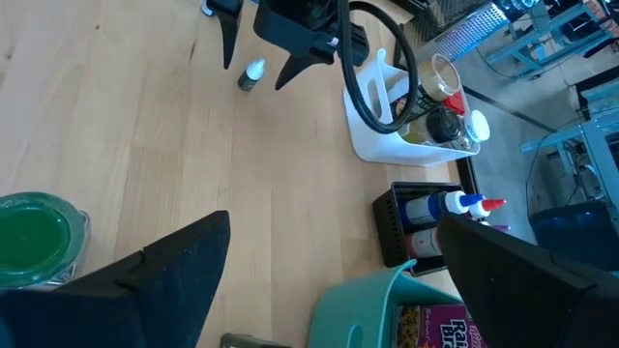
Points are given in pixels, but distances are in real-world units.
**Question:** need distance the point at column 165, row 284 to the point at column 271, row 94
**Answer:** ~346 mm

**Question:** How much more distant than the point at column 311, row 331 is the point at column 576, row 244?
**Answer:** ~1966 mm

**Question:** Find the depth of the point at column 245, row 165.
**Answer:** ~340 mm

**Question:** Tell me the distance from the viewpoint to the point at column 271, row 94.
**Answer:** ~391 mm

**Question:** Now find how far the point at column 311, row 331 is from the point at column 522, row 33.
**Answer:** ~3583 mm

